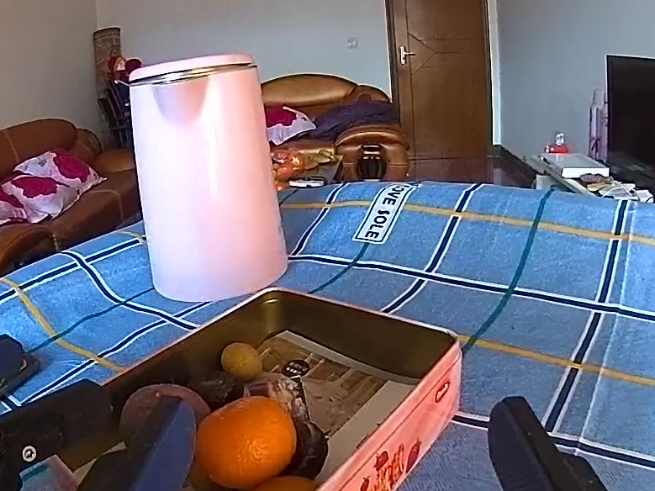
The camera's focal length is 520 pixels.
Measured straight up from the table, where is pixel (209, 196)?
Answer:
9.2 cm
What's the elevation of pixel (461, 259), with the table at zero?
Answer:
1.6 cm
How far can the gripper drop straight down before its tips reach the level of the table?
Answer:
11.3 cm
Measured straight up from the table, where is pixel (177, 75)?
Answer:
19.9 cm
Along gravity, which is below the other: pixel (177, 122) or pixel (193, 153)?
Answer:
Pixel (193, 153)
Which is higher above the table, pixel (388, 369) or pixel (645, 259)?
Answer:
Pixel (645, 259)
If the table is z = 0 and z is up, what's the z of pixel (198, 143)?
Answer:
13.9 cm
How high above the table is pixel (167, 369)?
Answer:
3.2 cm
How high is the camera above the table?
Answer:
19.7 cm
